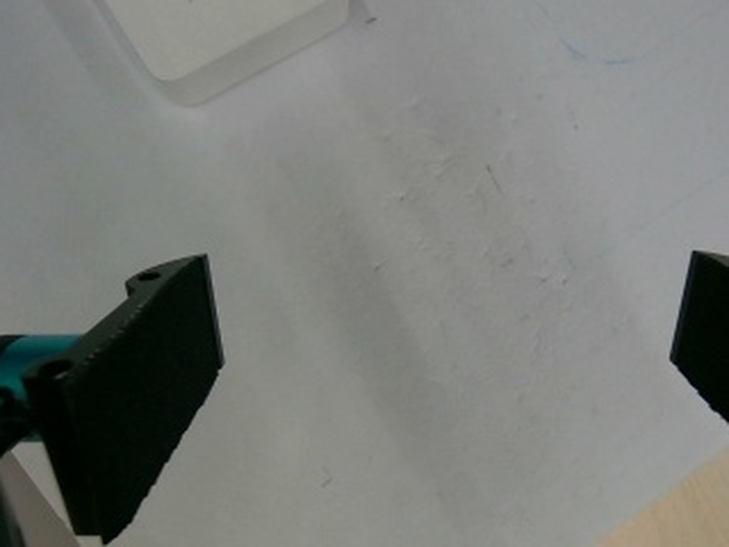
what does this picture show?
a robot gripper's open black jaws are over a scuffed white surface, with part of a white round-cornered object at the top.
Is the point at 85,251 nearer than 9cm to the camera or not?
no
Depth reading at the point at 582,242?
23.1cm
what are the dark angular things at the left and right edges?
gripper jaws
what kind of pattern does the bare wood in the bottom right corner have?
grain
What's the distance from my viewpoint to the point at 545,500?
23.2cm
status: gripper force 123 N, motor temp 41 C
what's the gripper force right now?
the gripper force is 123 N.
